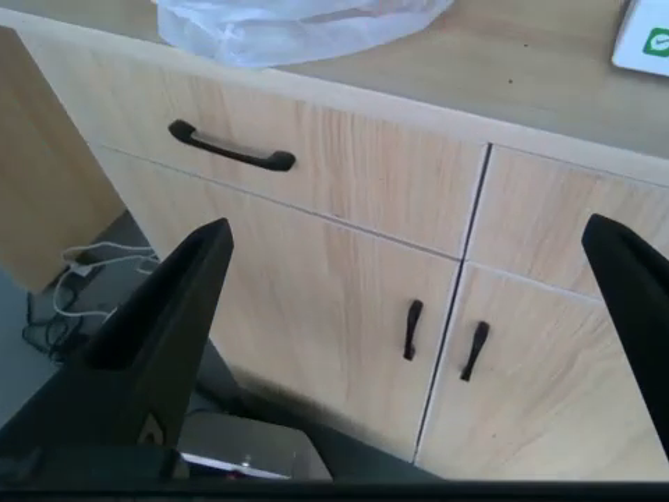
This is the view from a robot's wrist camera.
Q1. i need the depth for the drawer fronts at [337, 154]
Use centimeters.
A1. 37.2 cm

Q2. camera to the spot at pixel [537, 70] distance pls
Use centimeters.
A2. 31.6 cm

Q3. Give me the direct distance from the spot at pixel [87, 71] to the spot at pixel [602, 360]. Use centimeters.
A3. 56.6 cm

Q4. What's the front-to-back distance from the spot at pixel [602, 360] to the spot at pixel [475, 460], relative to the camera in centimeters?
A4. 39.7 cm

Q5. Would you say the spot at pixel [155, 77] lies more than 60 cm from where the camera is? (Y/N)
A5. N

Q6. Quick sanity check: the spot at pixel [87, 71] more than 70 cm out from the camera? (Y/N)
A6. N

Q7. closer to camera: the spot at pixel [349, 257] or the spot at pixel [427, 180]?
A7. the spot at pixel [427, 180]

